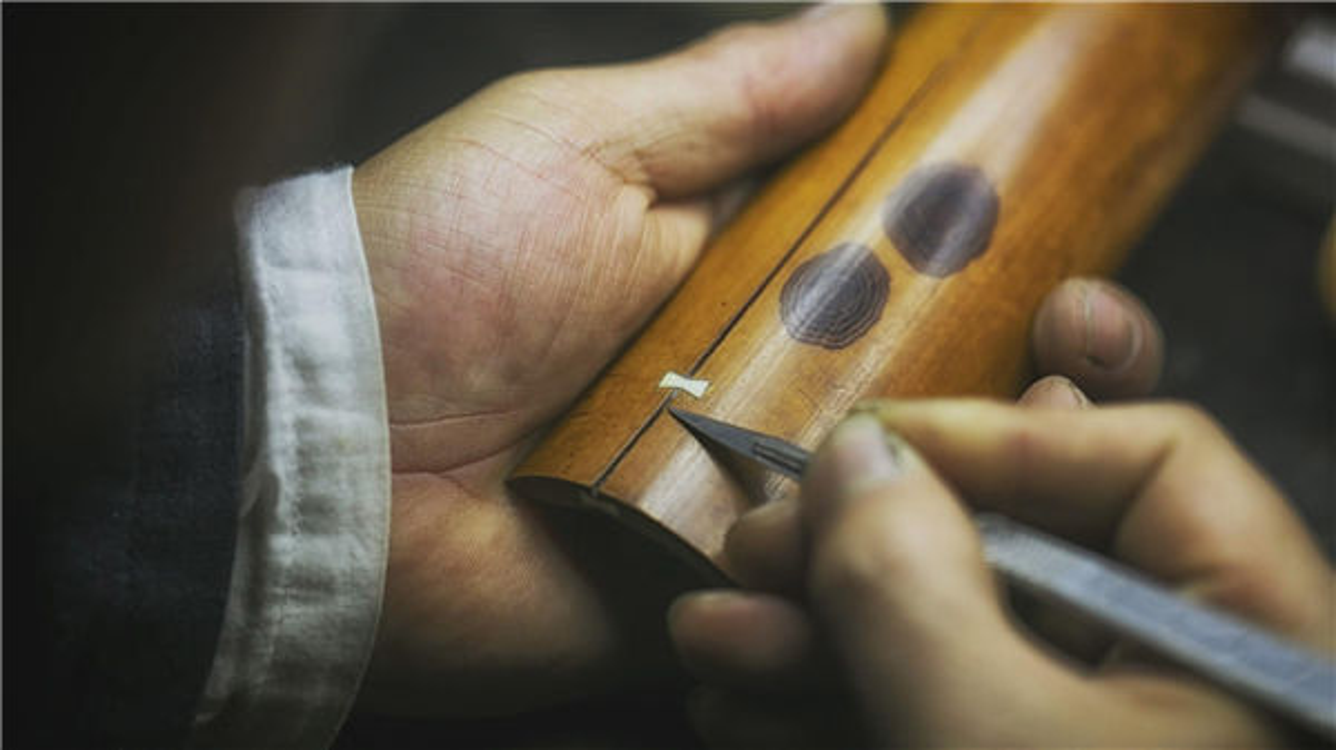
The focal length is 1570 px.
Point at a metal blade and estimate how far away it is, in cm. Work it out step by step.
Pixel: (747, 443)
Opposite edges: (669, 412), (804, 466)
Span in pixels = √((804 - 669)² + (466 - 412)²) = 145 px
Physical span ≈ 2.2 cm
Distance from the camera = focal length · physical span / span in pixels = 1570 · 2.2 / 145 = 23.8 cm
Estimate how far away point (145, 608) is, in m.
0.256
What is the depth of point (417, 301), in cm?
27.4
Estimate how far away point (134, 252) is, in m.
0.165
